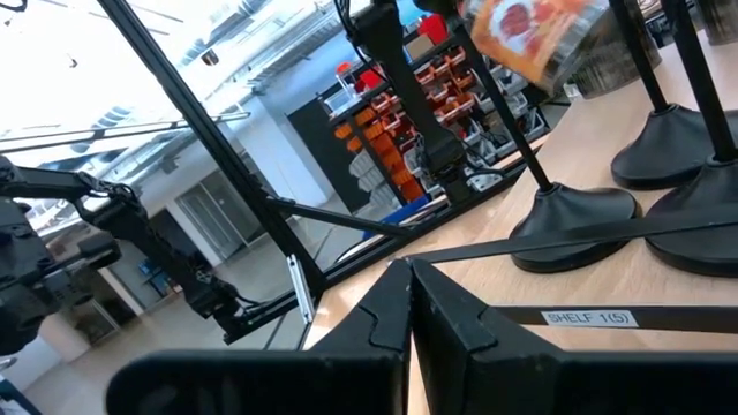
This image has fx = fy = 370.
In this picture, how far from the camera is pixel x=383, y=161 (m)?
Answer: 3.379 metres or so.
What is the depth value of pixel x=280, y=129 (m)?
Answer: Around 5.287 metres.
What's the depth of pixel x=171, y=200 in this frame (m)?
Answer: Its depth is about 5.204 metres.
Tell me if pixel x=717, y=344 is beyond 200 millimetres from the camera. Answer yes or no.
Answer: no
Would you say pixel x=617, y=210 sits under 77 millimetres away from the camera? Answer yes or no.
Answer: no
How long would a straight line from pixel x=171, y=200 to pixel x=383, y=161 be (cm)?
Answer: Best guess: 345.7 centimetres.
